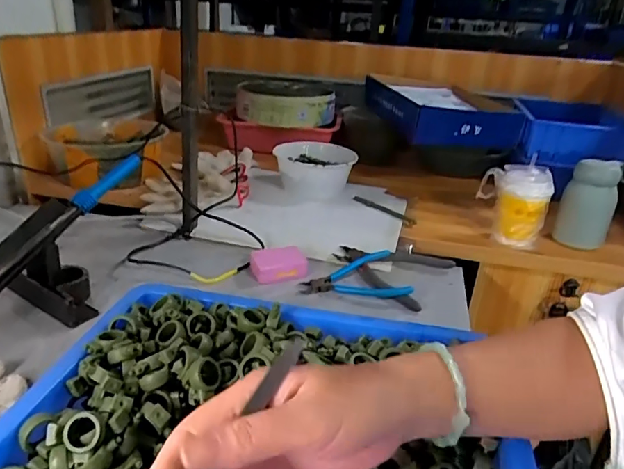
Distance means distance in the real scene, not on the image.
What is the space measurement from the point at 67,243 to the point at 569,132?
3.112ft

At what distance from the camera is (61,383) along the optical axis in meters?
0.373

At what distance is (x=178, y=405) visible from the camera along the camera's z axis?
37.3cm

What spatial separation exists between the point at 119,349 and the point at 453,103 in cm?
104.6

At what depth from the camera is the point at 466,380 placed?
0.292 metres

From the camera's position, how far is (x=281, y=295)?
65.2 centimetres

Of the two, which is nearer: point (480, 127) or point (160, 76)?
point (480, 127)

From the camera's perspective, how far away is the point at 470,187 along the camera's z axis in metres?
1.109

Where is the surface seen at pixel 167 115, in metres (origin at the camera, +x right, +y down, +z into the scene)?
(-0.415, -0.343, 1.347)

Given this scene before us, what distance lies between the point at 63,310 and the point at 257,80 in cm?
100.4

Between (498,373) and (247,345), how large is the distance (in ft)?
0.689

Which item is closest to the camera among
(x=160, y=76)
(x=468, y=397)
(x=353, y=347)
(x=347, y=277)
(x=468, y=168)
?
(x=468, y=397)

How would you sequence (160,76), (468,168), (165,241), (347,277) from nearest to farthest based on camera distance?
(347,277) < (165,241) < (468,168) < (160,76)

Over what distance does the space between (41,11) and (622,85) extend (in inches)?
54.47

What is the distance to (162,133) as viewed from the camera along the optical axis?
97.0 cm

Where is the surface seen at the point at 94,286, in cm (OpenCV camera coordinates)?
(-29.6, 7.1, 63.8)

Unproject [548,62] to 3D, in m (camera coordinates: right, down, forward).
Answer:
(0.612, -0.443, 1.210)

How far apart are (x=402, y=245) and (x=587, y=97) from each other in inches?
31.65

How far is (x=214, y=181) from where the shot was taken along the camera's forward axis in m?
0.934

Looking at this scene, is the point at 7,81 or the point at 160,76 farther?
the point at 160,76

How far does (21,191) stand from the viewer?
0.948 m

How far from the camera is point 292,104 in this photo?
114.3cm
